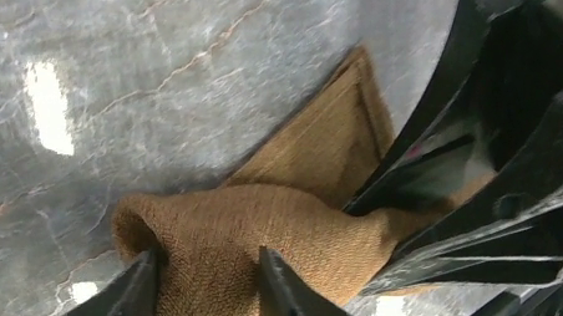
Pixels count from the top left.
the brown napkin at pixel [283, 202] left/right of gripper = right
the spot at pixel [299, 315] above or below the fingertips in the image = below
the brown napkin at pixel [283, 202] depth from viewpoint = 18.4 cm
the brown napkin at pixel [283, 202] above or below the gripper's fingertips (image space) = above
